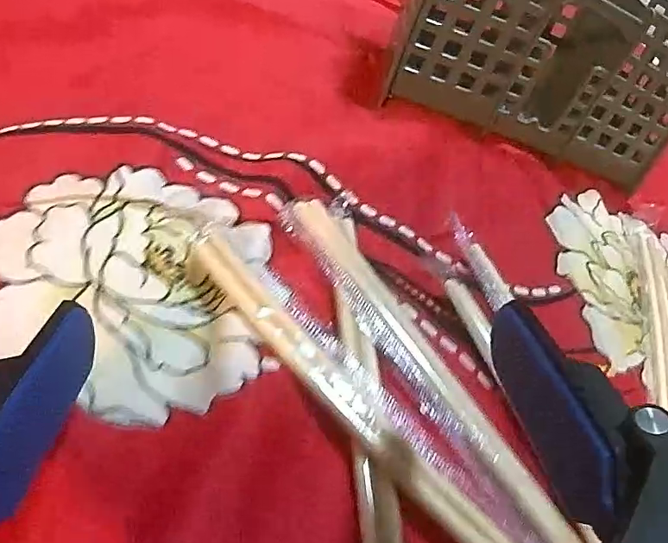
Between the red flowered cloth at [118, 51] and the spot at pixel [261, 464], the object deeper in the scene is the red flowered cloth at [118, 51].
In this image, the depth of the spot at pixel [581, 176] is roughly 280 mm.
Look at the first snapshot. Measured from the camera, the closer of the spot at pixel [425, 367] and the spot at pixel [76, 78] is the spot at pixel [425, 367].
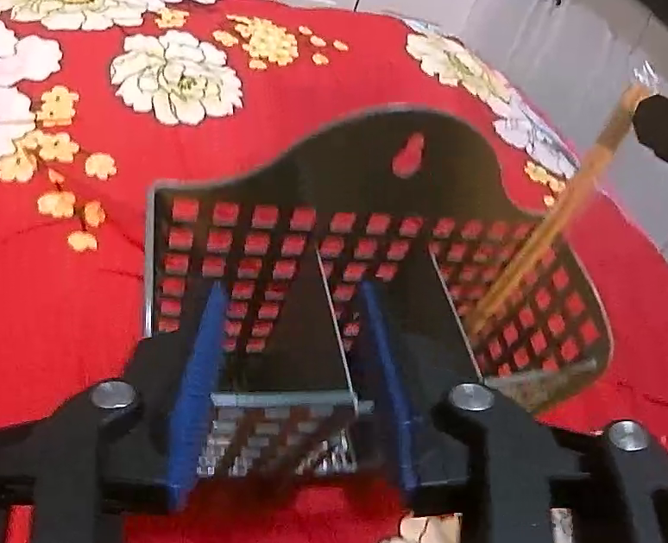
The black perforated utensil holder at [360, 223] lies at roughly 204 mm from the camera.
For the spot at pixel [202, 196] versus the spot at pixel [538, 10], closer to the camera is the spot at pixel [202, 196].
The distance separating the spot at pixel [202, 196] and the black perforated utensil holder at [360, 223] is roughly 62 mm.
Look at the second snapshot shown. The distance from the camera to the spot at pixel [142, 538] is 199 mm.
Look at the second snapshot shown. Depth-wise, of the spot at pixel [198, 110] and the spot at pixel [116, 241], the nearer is the spot at pixel [116, 241].
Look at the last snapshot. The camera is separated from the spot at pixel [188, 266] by 201 mm.
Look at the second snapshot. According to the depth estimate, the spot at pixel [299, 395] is 156 mm from the camera.
